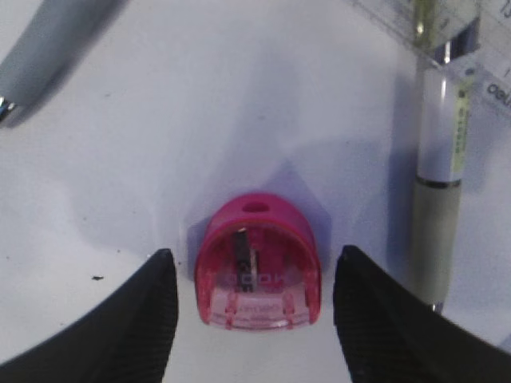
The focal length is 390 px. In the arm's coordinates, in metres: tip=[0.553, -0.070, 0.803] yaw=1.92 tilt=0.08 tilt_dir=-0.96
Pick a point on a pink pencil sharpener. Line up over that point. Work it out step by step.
Pink pencil sharpener: pixel (258, 269)
Where the gripper would land: (253, 258)
Error right in the image ≈ 0.002 m
Error up in the image ≈ 0.003 m
Image right, in the arm's axes = (cos(yaw), sin(yaw)) = (cos(1.92), sin(1.92)) = (-0.342, 0.940)
Image up, in the arm's axes = (-sin(yaw), cos(yaw)) = (-0.940, -0.342)
Move = error right × image right + error up × image up = 0.002 × (-0.342, 0.940) + 0.003 × (-0.940, -0.342) = (-0.004, 0.001) m
Goal = tip + move = (0.553, -0.070) + (-0.004, 0.001) = (0.549, -0.069) m
Distance to move = √((-0.004)² + 0.001²) = 0.004 m
Lined up already (within 0.02 m)? 0.004 < 0.02, so yes
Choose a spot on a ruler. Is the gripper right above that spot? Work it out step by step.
Ruler: pixel (393, 15)
Where the gripper would land: (253, 258)
Error right in the image ≈ 0.035 m
Error up in the image ≈ 0.069 m
Image right, in the arm's axes = (cos(yaw), sin(yaw)) = (cos(1.92), sin(1.92)) = (-0.342, 0.940)
Image up, in the arm's axes = (-sin(yaw), cos(yaw)) = (-0.940, -0.342)
Move = error right × image right + error up × image up = 0.035 × (-0.342, 0.940) + 0.069 × (-0.940, -0.342) = (-0.077, 0.009) m
Goal = tip + move = (0.553, -0.070) + (-0.077, 0.009) = (0.476, -0.061) m
Distance to move = √((-0.077)² + 0.009²) = 0.078 m
Lined up (within 0.02 m)? 0.078 ≥ 0.02, so no
